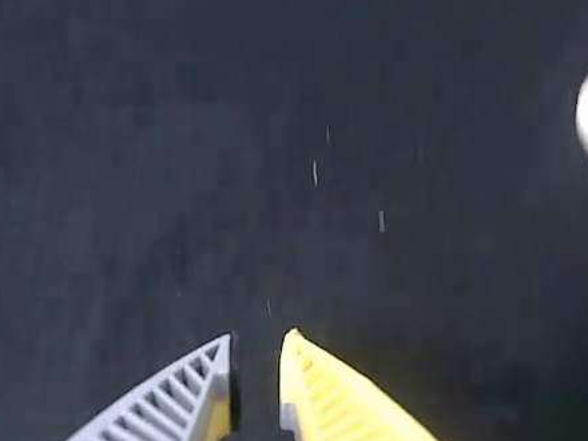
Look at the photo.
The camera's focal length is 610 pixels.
1. What's the z-distance of the surface at (x=405, y=338) from the camera, in mm? No need to be exact. Return JSON.
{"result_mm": 160}
2. Give me the range from the camera to the surface at (x=471, y=142). Measure in mm. No need to be exact. Return JSON.
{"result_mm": 182}
3. Estimate the distance from the camera to the surface at (x=581, y=98). Measure in mm. No need to be exact. Return JSON.
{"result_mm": 185}
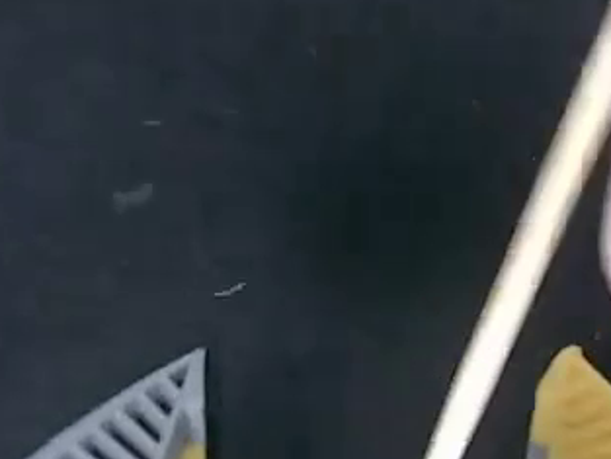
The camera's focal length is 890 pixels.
4. What's the z-distance of the surface at (x=246, y=4) from the camera, in mm? No need to be exact. Return JSON.
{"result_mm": 150}
5. Give me the range from the camera to the surface at (x=0, y=237). Measure in mm. No need to be exact. Return JSON.
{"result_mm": 156}
6. Estimate the distance from the camera to the surface at (x=215, y=65). Measure in mm. No need to be exact. Return JSON.
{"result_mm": 152}
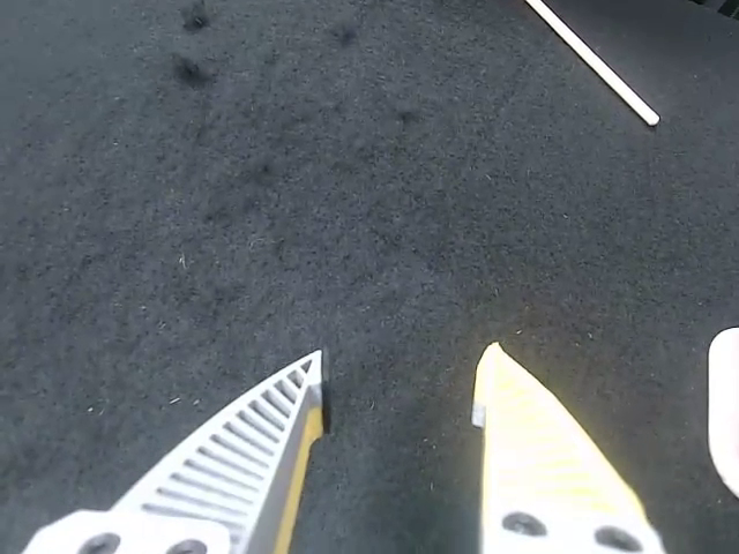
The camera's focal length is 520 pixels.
7. What's the z-distance of the surface at (x=564, y=377) from the camera, in mm? No need to be exact. Return JSON.
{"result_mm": 204}
8. Give me the range from the camera to the surface at (x=327, y=266). Measure in mm. No need to be exact. Return JSON.
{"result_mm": 218}
9. Estimate the distance from the camera to the surface at (x=229, y=427). Measure in mm. No need to be exact. Return JSON.
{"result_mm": 98}
